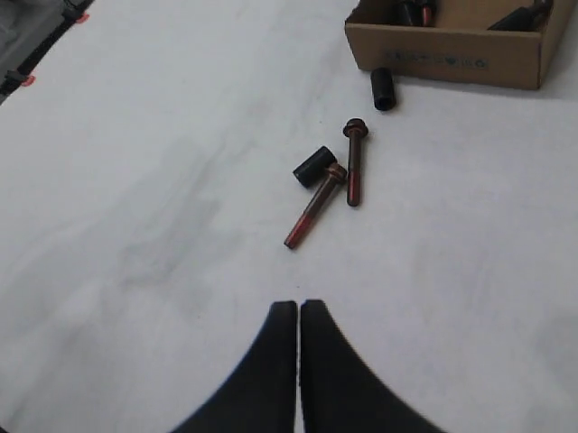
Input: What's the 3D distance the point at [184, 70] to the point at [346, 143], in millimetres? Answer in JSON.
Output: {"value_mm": 241}
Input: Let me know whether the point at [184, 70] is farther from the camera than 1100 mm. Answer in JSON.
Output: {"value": false}
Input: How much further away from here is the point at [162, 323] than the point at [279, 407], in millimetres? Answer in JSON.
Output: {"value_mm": 272}
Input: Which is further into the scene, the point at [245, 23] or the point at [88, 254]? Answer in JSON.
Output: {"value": "point at [245, 23]"}
